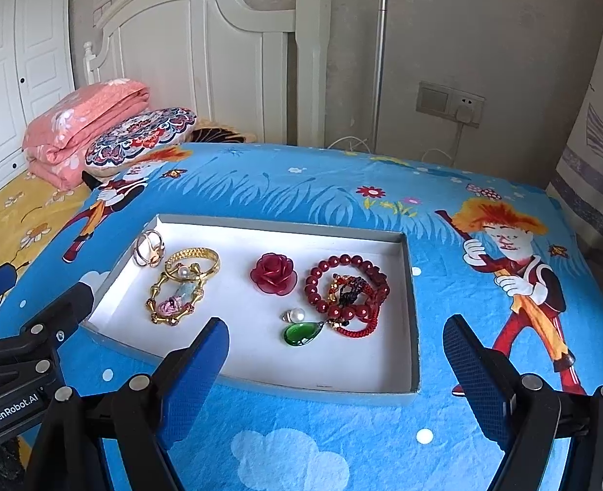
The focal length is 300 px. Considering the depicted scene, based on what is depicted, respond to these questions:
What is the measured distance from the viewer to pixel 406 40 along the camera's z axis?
1.985 feet

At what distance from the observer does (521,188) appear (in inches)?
17.35

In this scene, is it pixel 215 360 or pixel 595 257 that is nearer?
pixel 215 360

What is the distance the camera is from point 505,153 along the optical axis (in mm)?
644

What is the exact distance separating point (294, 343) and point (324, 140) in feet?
2.54

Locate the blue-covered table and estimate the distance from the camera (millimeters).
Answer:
[296, 461], 169 millimeters

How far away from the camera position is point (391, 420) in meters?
0.19

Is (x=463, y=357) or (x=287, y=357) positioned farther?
(x=287, y=357)

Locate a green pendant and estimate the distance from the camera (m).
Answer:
(302, 333), 0.242 m

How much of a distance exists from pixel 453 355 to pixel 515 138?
2.573 feet

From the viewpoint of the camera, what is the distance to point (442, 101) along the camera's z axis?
658mm

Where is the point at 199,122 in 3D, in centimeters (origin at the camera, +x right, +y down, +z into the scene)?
(-38.9, -44.8, 100.5)

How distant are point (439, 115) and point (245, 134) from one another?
58.8 centimetres

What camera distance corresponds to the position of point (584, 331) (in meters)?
0.21

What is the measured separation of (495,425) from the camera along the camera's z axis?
0.191ft

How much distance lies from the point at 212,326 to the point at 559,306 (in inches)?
13.93

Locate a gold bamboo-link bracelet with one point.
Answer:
[173,298]

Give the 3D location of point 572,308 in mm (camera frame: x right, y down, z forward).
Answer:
(310, 76, 235)

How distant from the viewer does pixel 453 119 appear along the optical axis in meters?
0.67

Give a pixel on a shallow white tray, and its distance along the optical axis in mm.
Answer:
[384,364], 221 mm

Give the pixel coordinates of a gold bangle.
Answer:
(193, 262)
